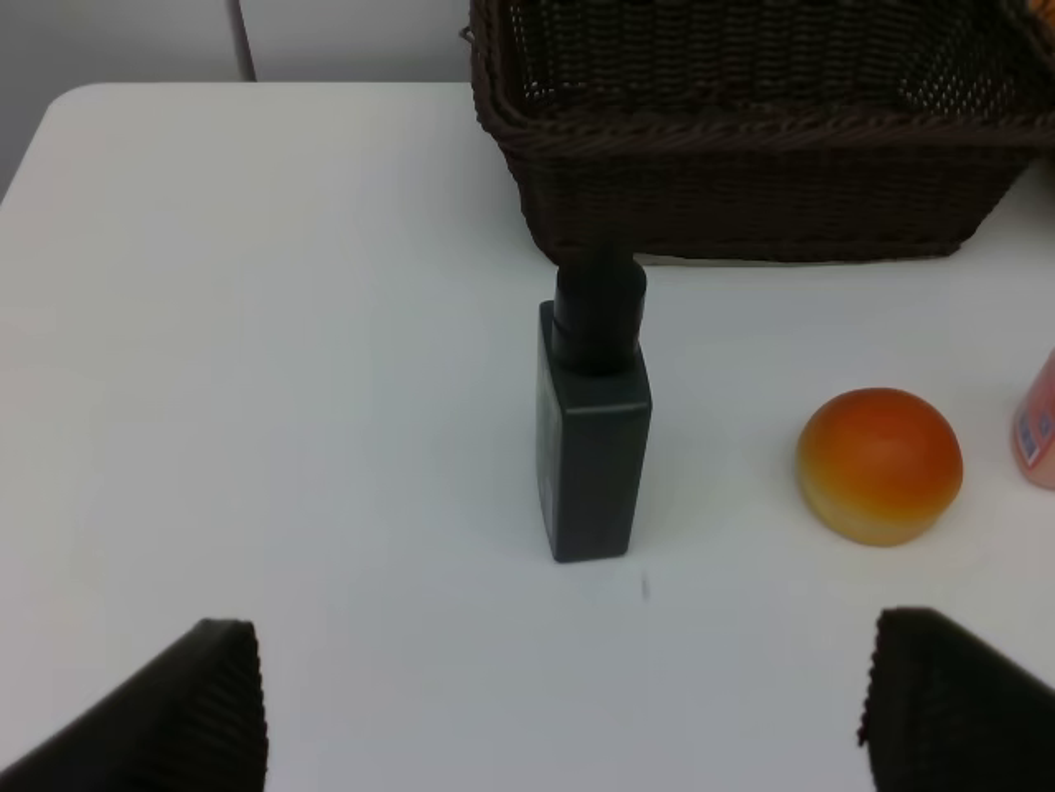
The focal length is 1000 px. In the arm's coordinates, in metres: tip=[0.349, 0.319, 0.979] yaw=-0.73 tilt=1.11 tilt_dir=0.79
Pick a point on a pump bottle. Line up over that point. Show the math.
Pump bottle: pixel (594, 429)
Where the gripper would land: below the image
Error right in the image ~ 0.032 m
Error up in the image ~ 0.160 m
Image right, in the arm's axes = (cos(yaw), sin(yaw)) = (cos(-0.73), sin(-0.73)) = (0.745, -0.667)
Image up, in the arm's axes = (-sin(yaw), cos(yaw)) = (0.667, 0.745)
Move = error right * image right + error up * image up = 0.032 * (0.745, -0.667) + 0.160 * (0.667, 0.745) = (0.131, 0.098) m
Target = tip + move = (0.349, 0.319) + (0.131, 0.098) = (0.480, 0.417) m
Length of the move = sqrt(0.131**2 + 0.098**2) = 0.164 m
Lined up to begin with (within 0.02 m)? 0.164 >= 0.02, so no
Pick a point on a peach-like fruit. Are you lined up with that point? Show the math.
Peach-like fruit: pixel (882, 467)
Where the gripper would land: below the image
Error right in the image ~ 0.158 m
Error up in the image ~ 0.186 m
Image right, in the arm's axes = (cos(yaw), sin(yaw)) = (cos(-0.73), sin(-0.73)) = (0.745, -0.667)
Image up, in the arm's axes = (-sin(yaw), cos(yaw)) = (0.667, 0.745)
Move = error right * image right + error up * image up = 0.158 * (0.745, -0.667) + 0.186 * (0.667, 0.745) = (0.242, 0.033) m
Target = tip + move = (0.349, 0.319) + (0.242, 0.033) = (0.591, 0.352) m
Length of the move = sqrt(0.242**2 + 0.033**2) = 0.244 m
Lined up (within 0.02 m)? 0.244 >= 0.02, so no
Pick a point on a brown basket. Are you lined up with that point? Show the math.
Brown basket: pixel (742, 183)
Where the gripper would land: below the image
Error right in the image ~ 0.120 m
Error up in the image ~ 0.352 m
Image right, in the arm's axes = (cos(yaw), sin(yaw)) = (cos(-0.73), sin(-0.73)) = (0.745, -0.667)
Image up, in the arm's axes = (-sin(yaw), cos(yaw)) = (0.667, 0.745)
Move = error right * image right + error up * image up = 0.120 * (0.745, -0.667) + 0.352 * (0.667, 0.745) = (0.324, 0.182) m
Target = tip + move = (0.349, 0.319) + (0.324, 0.182) = (0.673, 0.501) m
Length of the move = sqrt(0.324**2 + 0.182**2) = 0.372 m
Lined up (within 0.02 m)? 0.372 >= 0.02, so no
